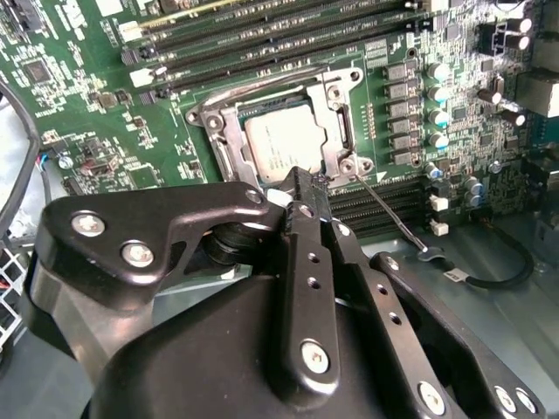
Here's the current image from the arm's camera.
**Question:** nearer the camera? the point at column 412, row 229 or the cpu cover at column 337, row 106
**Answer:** cpu cover at column 337, row 106

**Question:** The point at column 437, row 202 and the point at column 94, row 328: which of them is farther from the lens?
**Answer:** point at column 437, row 202

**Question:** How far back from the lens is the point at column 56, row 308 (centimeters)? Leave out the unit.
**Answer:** 7.1

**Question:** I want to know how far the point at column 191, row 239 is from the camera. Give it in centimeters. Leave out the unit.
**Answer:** 9.6

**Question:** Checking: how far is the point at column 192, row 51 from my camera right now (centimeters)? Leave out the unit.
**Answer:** 17.9

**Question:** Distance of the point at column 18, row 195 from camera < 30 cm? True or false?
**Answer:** True.

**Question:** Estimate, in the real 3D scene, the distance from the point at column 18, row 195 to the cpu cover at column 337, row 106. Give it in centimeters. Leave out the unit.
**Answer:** 17.8

